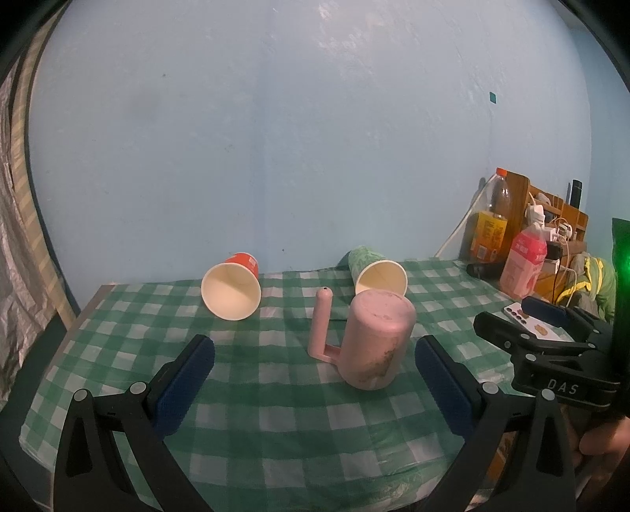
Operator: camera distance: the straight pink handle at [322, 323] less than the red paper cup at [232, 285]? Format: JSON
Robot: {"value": true}
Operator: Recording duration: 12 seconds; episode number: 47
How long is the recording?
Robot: The recording is 12 seconds long.
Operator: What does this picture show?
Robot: A black gripper reaches over a checked tablecloth toward a pink mug-like object, with two paper cups lying on their sides behind it.
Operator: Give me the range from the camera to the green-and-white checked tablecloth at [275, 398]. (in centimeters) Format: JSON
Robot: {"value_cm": 22.7}
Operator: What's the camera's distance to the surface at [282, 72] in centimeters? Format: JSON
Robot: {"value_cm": 30.9}
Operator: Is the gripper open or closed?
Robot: It is open.
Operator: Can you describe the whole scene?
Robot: A table with a checked cloth stands against a pale blue wall, holding a pink mug-like object and two tipped-over paper cups. Bottles and assorted clutter sit at the right side, near a wooden organizer. The dark jaws of a gripper come in from the bottom of the view, and part of a hand shows at the lower right.
